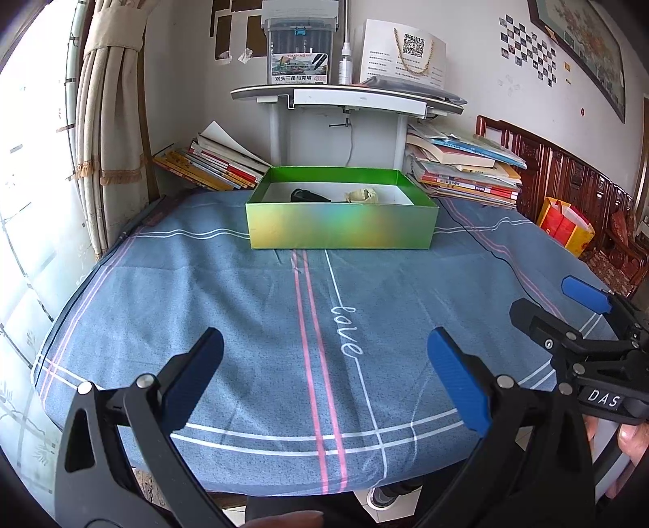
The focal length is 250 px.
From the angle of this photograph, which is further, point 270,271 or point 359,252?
point 359,252

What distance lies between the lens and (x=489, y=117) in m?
0.64

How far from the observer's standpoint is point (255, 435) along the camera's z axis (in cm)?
14.9

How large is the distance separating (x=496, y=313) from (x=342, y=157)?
1.972 ft

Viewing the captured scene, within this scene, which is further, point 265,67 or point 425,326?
point 265,67

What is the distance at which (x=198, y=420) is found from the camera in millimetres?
152

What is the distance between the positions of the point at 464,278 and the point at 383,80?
40.0cm

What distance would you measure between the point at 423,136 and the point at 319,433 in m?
0.60

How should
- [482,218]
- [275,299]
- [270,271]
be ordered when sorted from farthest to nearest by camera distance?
1. [482,218]
2. [270,271]
3. [275,299]

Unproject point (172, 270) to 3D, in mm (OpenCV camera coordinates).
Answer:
(-216, 18, 309)

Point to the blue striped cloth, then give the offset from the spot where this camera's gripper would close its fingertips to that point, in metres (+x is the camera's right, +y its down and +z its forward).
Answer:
(252,309), offset (-0.079, 0.021, 0.132)

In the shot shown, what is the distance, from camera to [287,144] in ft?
2.16

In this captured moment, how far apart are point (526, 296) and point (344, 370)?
29.3cm

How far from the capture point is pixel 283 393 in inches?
7.21

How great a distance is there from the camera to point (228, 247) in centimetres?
35.9

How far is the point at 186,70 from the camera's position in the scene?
0.47 m

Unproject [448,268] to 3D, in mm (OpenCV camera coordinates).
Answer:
(183, 15, 333)

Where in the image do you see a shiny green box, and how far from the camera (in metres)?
(343, 226), 0.342 metres

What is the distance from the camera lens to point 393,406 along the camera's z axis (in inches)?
6.85
